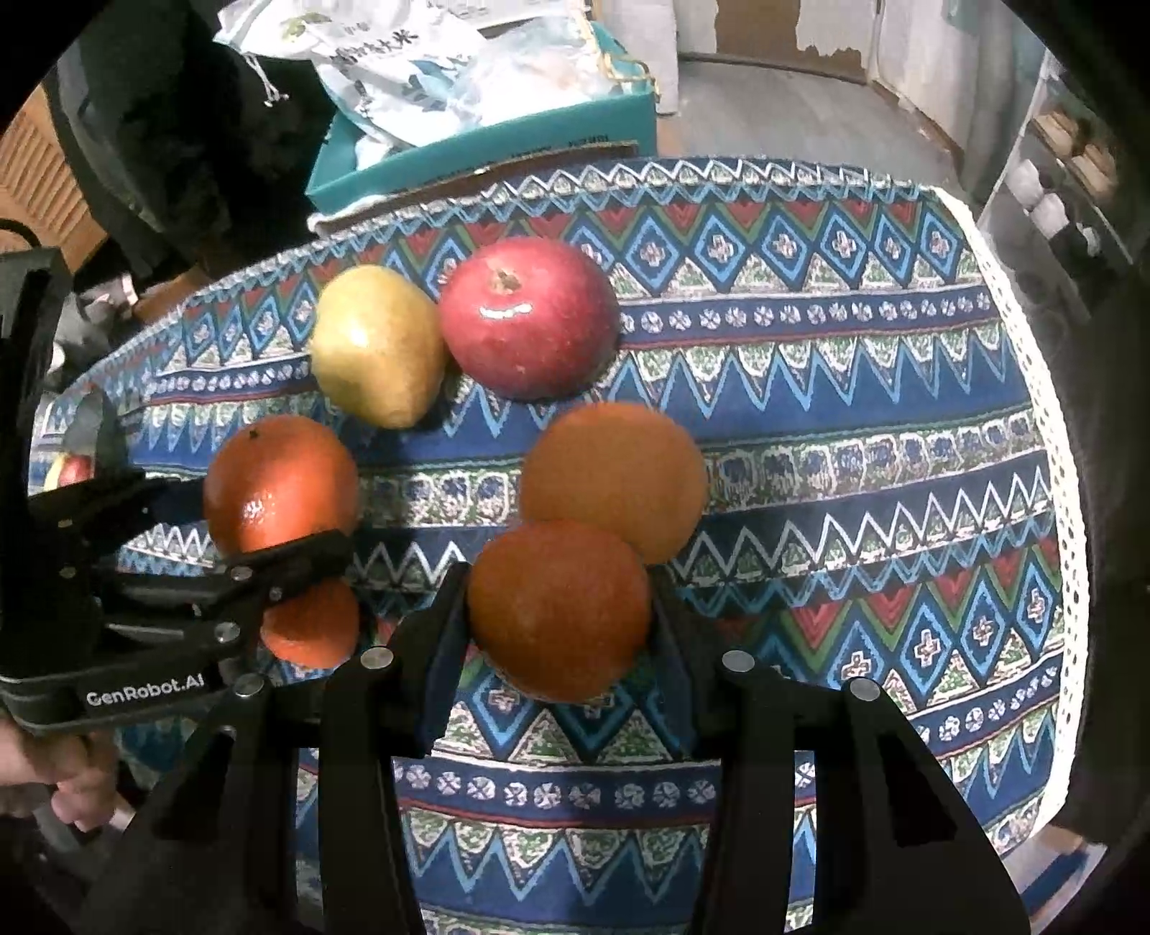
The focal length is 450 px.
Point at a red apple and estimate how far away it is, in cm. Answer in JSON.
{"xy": [529, 313], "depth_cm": 15.4}
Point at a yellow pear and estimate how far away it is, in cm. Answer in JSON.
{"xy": [377, 342], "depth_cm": 16.6}
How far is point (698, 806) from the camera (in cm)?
12.7
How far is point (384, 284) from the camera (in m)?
0.173
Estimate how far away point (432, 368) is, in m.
0.183
